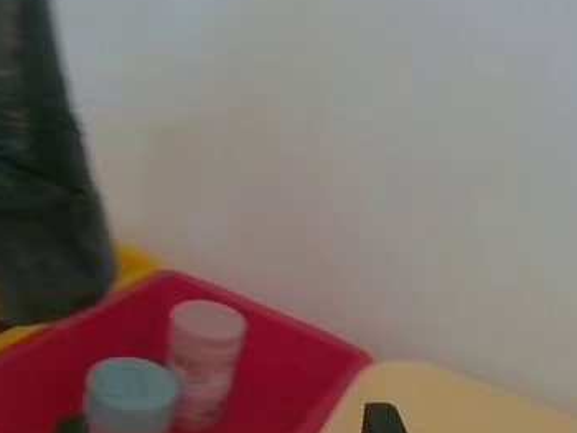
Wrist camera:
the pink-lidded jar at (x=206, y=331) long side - 3.4 in
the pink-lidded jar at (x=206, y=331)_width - 1.7 in
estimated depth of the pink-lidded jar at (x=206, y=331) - 16.0 in
